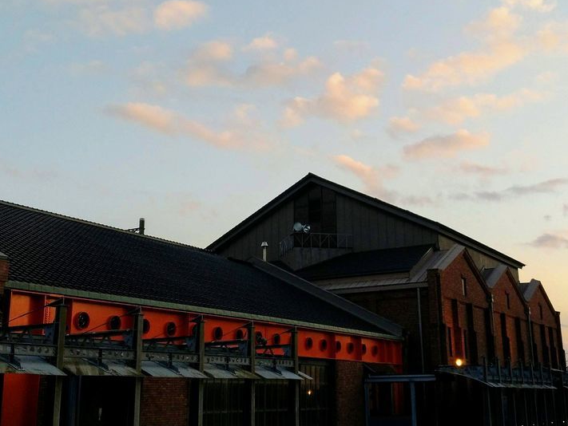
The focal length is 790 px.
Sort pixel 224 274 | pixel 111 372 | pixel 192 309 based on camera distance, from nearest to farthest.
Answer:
pixel 111 372 → pixel 192 309 → pixel 224 274

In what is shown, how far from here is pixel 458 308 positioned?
45.1 metres

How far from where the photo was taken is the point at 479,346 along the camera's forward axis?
46814 mm

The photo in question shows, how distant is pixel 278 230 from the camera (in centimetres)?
5341

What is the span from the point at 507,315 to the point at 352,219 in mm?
12392

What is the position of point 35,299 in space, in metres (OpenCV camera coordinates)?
(-6.53, 2.26, 21.31)

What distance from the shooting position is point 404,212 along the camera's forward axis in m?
48.8

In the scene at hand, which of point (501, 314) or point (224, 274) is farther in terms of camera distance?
point (501, 314)

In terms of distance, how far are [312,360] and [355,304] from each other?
10036mm

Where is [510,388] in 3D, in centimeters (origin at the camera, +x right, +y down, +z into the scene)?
(1154, 893, 4027)

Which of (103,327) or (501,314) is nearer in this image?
(103,327)

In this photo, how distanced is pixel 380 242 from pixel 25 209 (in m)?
25.6

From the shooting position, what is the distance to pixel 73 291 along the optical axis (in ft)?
72.5

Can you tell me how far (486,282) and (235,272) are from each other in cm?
1895

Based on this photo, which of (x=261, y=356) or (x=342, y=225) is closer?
(x=261, y=356)

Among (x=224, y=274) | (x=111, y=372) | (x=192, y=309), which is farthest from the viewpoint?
(x=224, y=274)

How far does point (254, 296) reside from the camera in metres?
34.1

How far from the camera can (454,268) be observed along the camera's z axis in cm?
4468

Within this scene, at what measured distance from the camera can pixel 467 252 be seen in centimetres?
4686

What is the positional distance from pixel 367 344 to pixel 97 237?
14.3 metres

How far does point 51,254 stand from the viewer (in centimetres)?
2503

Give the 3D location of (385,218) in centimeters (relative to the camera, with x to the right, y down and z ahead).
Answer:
(644, 33, 4987)

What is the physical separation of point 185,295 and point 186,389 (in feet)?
11.1
